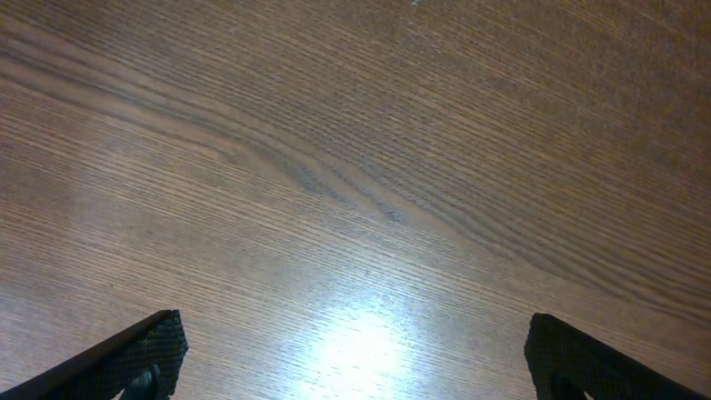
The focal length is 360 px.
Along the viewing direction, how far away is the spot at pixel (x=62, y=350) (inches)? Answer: 8.4 inches.
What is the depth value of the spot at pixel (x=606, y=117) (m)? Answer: 0.203 meters.
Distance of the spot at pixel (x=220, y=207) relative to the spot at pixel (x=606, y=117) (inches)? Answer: 8.8 inches.
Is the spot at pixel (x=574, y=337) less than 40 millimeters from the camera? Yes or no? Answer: No.
